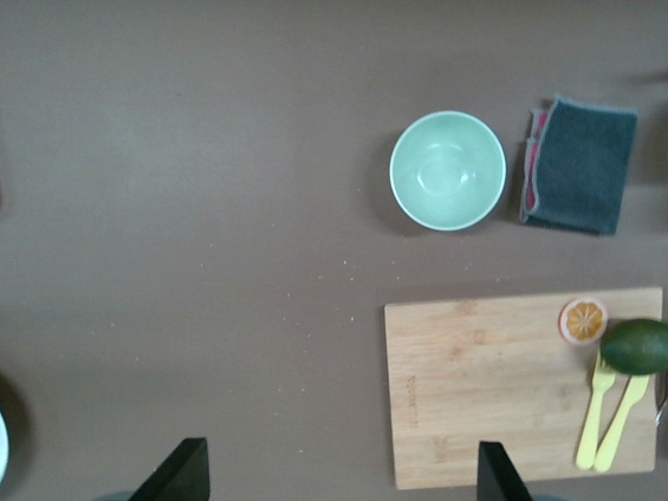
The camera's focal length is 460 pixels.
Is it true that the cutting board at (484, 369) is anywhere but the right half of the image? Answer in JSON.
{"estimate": "no"}
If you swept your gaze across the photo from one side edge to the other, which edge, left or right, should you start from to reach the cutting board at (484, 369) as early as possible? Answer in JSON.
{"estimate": "right"}
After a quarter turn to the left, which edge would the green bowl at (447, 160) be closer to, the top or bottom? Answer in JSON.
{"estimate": "top"}
